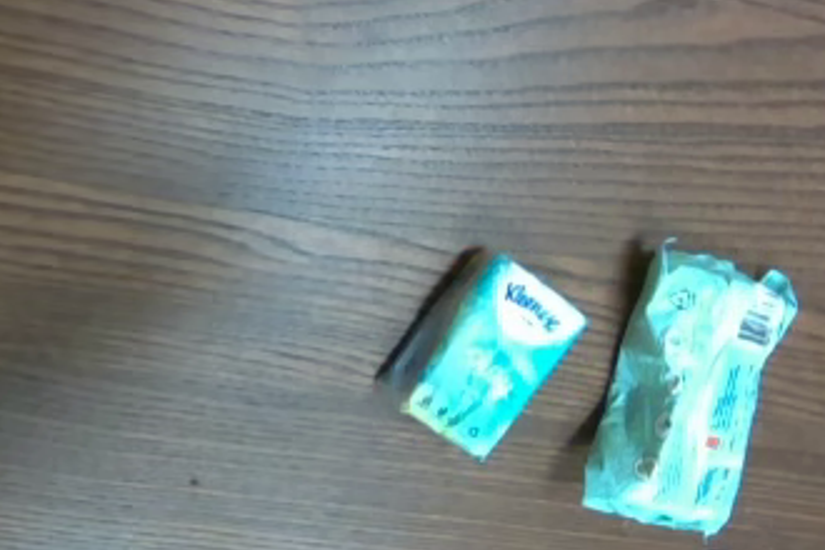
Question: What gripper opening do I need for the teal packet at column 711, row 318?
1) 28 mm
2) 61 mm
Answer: 2)

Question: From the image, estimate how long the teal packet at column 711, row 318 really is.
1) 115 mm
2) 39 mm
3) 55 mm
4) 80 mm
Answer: 1)

